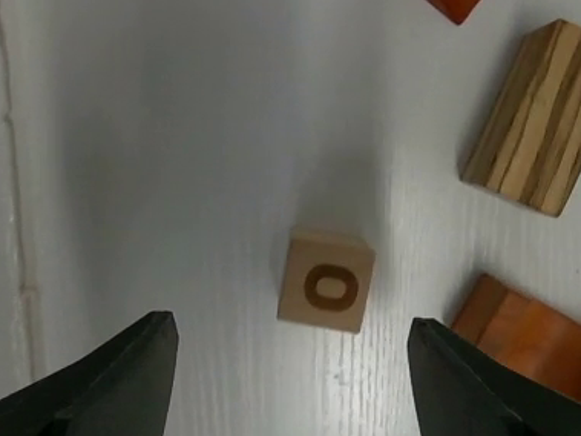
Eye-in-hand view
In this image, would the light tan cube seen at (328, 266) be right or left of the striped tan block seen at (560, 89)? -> Left.
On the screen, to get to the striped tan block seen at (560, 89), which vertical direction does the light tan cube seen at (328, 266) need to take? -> Up.
